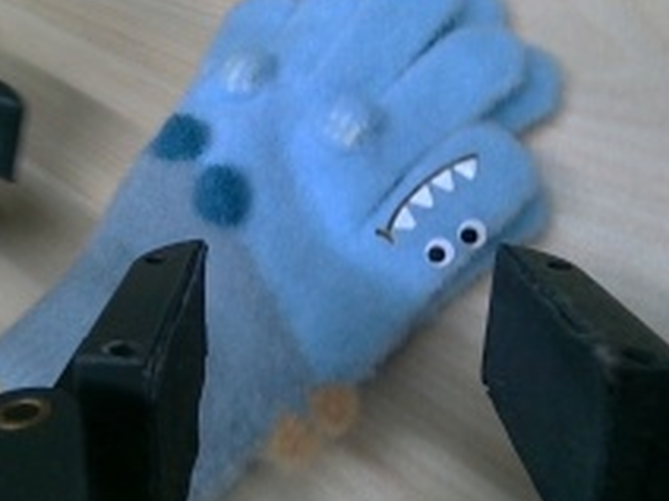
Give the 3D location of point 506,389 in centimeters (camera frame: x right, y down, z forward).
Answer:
(2.4, 1.9, 9.8)

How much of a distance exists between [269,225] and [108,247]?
35mm

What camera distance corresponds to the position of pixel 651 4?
15.6 centimetres

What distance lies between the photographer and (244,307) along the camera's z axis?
0.474 feet

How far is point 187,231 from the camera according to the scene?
146mm

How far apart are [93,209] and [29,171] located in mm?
29

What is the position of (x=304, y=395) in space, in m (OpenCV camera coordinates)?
(-0.006, 0.028, 0.133)

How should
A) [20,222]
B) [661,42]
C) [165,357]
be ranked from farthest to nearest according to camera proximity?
1. [20,222]
2. [661,42]
3. [165,357]

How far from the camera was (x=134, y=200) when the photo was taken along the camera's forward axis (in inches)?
5.78

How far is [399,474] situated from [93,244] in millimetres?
79

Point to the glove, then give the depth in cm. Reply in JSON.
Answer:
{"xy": [355, 181], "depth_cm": 14.9}

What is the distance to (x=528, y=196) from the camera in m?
0.143

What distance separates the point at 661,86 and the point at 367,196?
0.066 m

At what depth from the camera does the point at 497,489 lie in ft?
0.429

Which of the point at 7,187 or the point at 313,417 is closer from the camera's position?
the point at 313,417

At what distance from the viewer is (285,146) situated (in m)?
0.152

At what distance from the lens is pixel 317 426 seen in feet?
0.430
